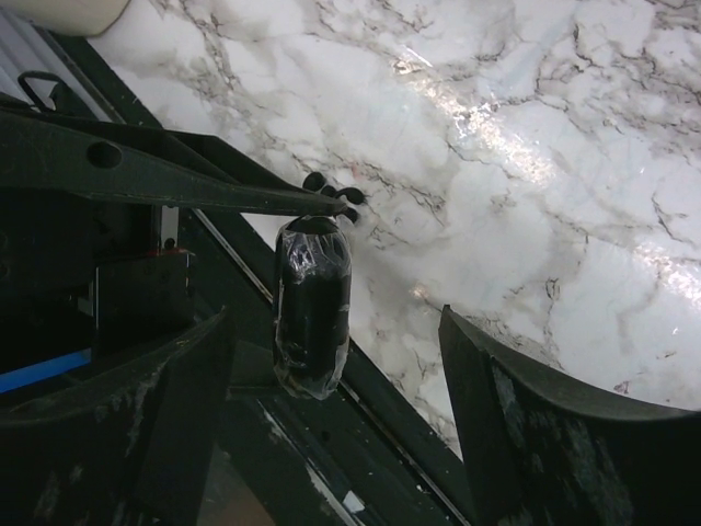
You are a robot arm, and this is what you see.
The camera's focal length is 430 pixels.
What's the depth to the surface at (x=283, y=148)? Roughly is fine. It's about 34 cm away.
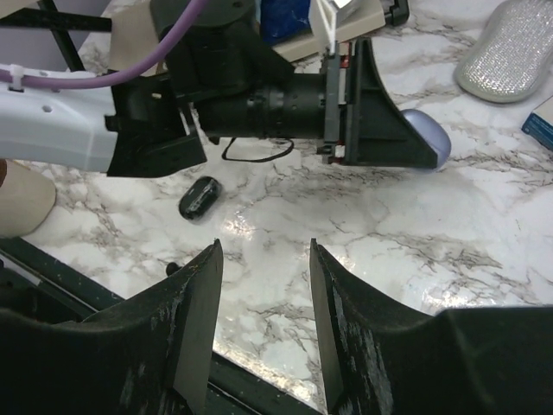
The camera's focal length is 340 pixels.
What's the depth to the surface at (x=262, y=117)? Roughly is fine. It's about 28 cm away.
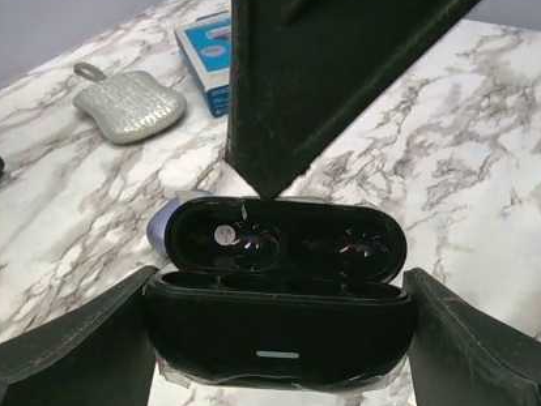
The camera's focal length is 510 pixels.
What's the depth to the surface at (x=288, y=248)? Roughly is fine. It's about 14 cm away.
